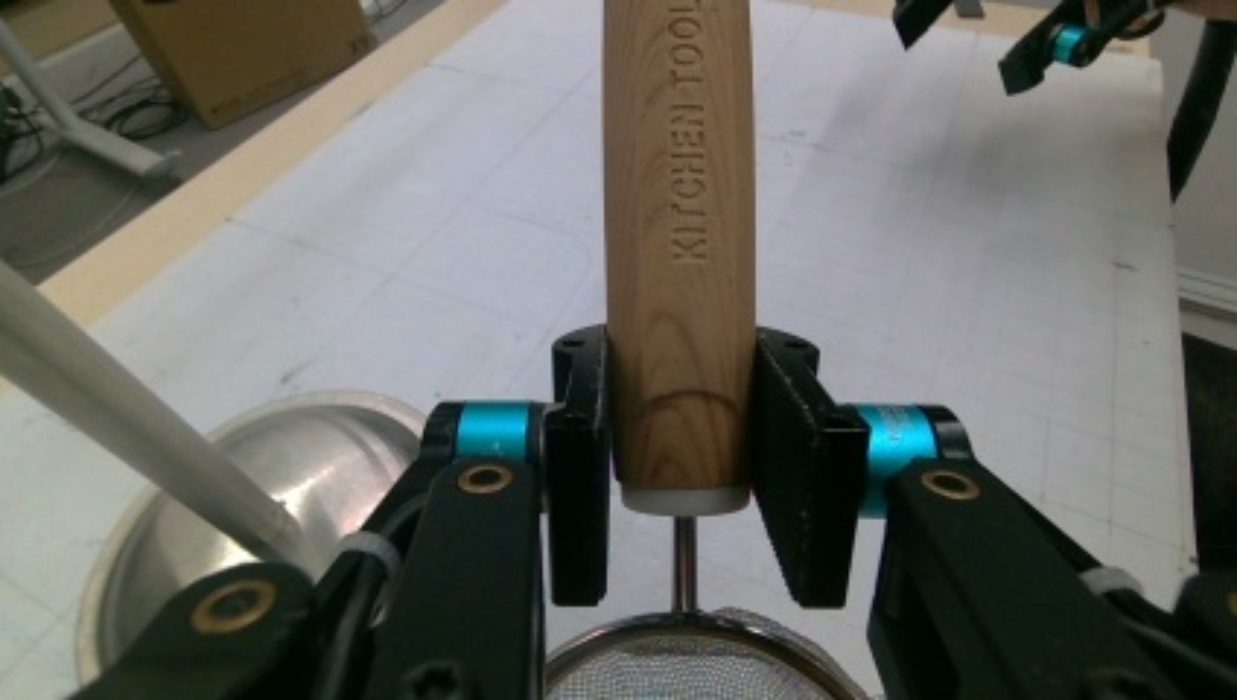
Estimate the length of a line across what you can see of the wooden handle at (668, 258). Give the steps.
Actual span ~ 2.2 cm
Edge pixels: (608, 258), (754, 258)
Apparent span = 754 - 608 = 146 px
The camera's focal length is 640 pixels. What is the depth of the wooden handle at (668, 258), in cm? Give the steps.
Distance from the camera = focal length * actual span / apparent span = 640 * 2.2 / 146 = 9.6 cm
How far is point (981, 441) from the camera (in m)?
0.266
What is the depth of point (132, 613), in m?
0.234
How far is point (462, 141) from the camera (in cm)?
42.5
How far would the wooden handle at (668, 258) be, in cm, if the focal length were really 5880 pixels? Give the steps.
Distance from the camera = focal length * actual span / apparent span = 5880 * 2.2 / 146 = 88.6 cm
